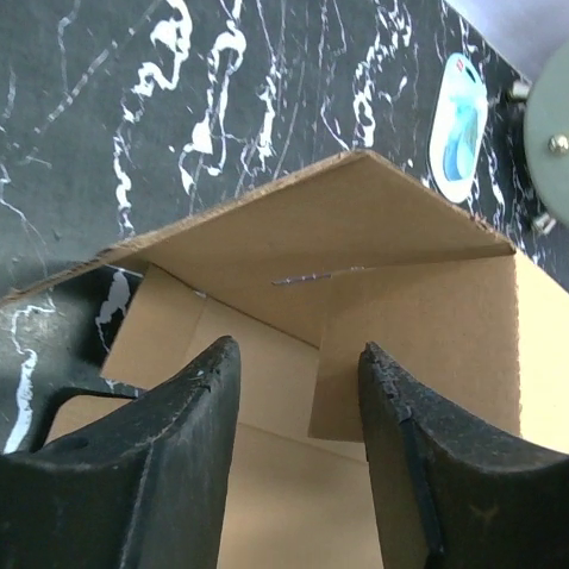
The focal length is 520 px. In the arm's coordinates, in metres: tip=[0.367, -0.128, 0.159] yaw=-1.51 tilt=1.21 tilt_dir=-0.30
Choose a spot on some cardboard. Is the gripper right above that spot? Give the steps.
Cardboard: pixel (330, 264)
Spot straight below the gripper: (126, 360)
Gap right in the image ≈ 0.028 m
Gap up in the image ≈ 0.032 m
Image right, in the arm's axes = (cos(yaw), sin(yaw)) = (cos(-1.51), sin(-1.51)) = (0.061, -0.998)
Image up, in the arm's axes = (-sin(yaw), cos(yaw)) = (0.998, 0.061)
Move = gap right × image right + gap up × image up = 0.028 × (0.061, -0.998) + 0.032 × (0.998, 0.061) = (0.034, -0.026) m
New position = tip + move = (0.367, -0.128) + (0.034, -0.026) = (0.401, -0.154) m
Length of the move = √(0.034² + (-0.026)²) = 0.043 m
Lined up (within 0.02 m)? 0.043 ≥ 0.02, so no
